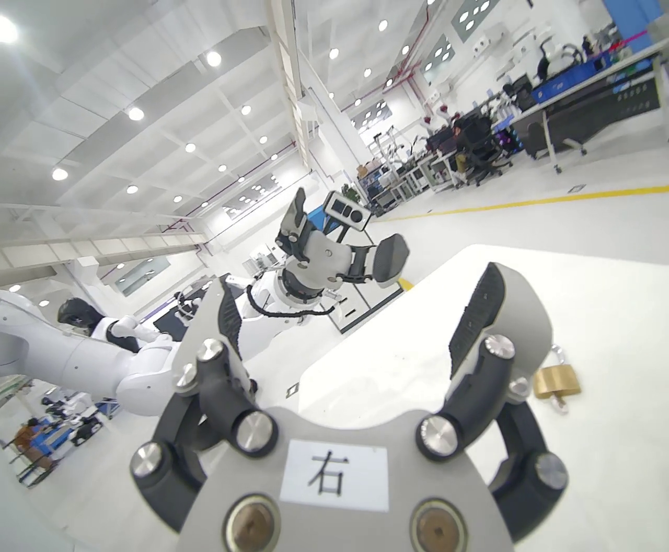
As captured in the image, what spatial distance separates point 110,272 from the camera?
521.2 cm

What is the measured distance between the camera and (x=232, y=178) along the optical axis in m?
6.250

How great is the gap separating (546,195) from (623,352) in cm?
280.0

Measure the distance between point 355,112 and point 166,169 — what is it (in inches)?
181.88

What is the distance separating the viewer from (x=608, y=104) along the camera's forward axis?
81.72 inches

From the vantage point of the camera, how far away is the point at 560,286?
387 millimetres

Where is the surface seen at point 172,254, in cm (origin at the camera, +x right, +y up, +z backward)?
(-412.2, 6.8, -573.9)

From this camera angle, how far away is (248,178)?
252.31 inches

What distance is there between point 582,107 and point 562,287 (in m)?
3.046

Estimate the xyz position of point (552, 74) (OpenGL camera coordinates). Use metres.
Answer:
(2.541, 2.257, -2.979)

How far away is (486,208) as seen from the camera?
3.114 metres

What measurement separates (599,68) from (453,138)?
8.787 ft

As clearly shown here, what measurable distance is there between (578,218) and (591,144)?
1.793 m

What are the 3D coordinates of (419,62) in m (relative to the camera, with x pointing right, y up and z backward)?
(1.861, 4.912, -6.245)

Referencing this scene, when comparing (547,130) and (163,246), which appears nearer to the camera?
(547,130)

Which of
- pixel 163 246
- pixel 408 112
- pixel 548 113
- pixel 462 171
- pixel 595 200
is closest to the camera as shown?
pixel 595 200

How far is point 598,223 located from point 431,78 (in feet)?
21.069

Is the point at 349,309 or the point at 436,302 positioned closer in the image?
the point at 436,302

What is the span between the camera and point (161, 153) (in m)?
4.198

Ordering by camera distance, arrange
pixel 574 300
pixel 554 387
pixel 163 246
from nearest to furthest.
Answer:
pixel 554 387
pixel 574 300
pixel 163 246

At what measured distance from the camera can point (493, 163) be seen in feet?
14.842

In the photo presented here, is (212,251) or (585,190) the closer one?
(585,190)

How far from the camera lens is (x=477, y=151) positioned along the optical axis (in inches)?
177.45
